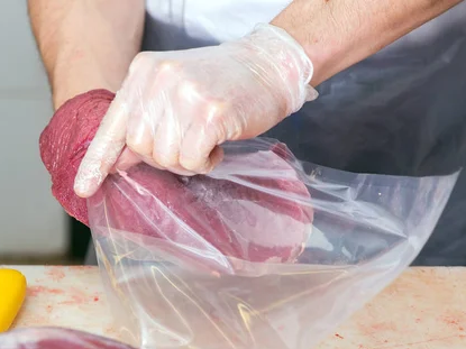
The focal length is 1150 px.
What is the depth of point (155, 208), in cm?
89.1
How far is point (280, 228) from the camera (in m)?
0.90
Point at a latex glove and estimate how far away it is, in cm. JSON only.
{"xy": [197, 106], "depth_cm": 86.6}
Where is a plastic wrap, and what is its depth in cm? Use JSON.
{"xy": [253, 257], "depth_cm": 88.9}
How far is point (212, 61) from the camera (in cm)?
89.7
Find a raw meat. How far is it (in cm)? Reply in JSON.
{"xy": [182, 198], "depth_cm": 89.6}
